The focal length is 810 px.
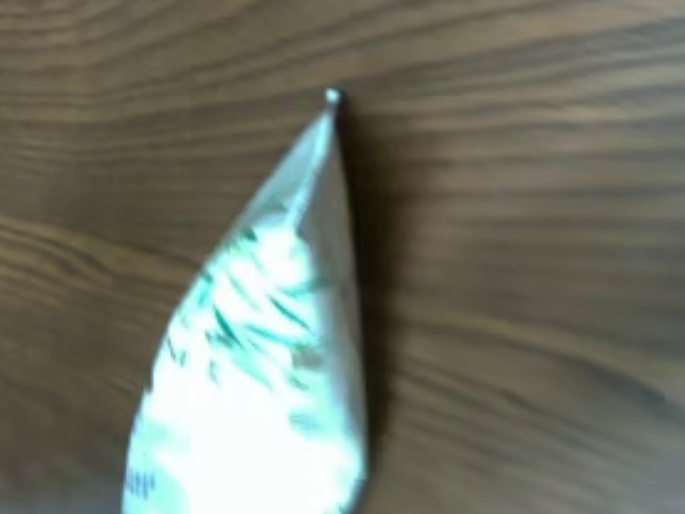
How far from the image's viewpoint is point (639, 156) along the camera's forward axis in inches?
7.04

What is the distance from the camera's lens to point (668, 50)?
172mm

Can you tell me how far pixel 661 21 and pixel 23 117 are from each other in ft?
0.80

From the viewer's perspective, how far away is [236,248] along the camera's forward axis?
19.6 cm

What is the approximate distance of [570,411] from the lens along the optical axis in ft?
0.65

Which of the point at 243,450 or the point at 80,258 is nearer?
the point at 243,450

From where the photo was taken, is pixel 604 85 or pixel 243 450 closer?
pixel 604 85

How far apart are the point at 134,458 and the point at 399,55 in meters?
0.14

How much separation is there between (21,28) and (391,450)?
8.51 inches

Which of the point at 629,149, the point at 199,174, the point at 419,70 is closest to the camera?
the point at 629,149

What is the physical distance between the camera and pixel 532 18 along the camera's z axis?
0.618 feet

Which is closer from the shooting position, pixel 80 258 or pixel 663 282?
pixel 663 282

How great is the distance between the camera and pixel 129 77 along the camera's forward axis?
0.28m

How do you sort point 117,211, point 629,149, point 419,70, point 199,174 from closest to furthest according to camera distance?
point 629,149 → point 419,70 → point 199,174 → point 117,211

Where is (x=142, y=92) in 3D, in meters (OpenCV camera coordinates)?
(-0.068, -0.056, 0.272)

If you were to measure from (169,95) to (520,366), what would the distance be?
144 mm

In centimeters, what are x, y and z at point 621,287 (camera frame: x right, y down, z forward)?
(6.5, 0.7, 18.6)

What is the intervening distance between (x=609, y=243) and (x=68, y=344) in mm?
219

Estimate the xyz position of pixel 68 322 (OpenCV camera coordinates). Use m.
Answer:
(-0.108, 0.025, 0.316)

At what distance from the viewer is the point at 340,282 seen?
0.637ft

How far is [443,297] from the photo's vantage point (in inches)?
8.43

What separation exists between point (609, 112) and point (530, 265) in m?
0.04

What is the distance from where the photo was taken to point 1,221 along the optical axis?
0.34 metres
